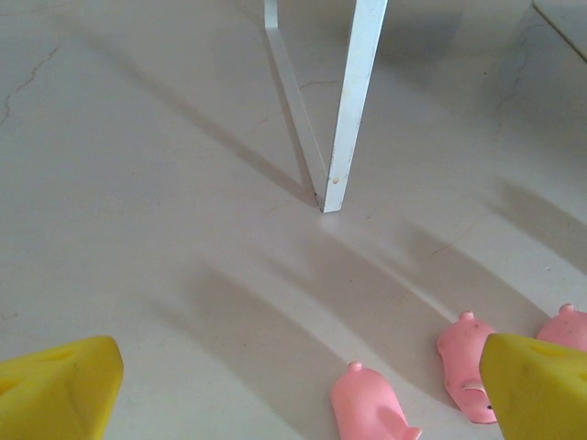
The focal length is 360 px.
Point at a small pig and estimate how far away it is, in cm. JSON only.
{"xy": [461, 343], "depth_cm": 17.0}
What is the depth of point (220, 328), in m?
0.190
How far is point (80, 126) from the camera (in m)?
0.258
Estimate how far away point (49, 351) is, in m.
0.083
